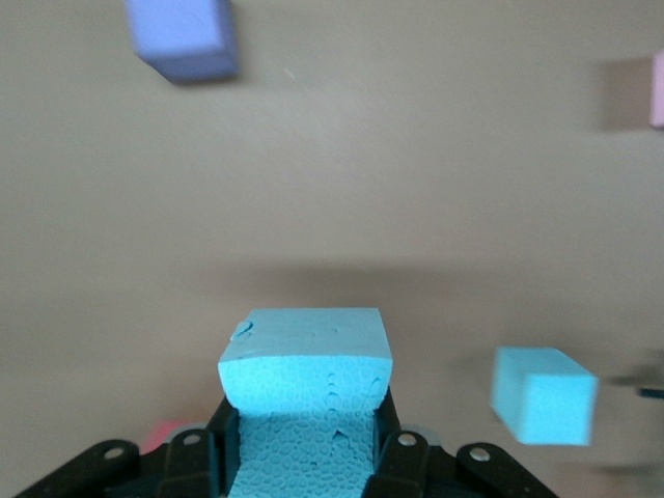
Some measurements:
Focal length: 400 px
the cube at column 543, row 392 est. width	89 millimetres
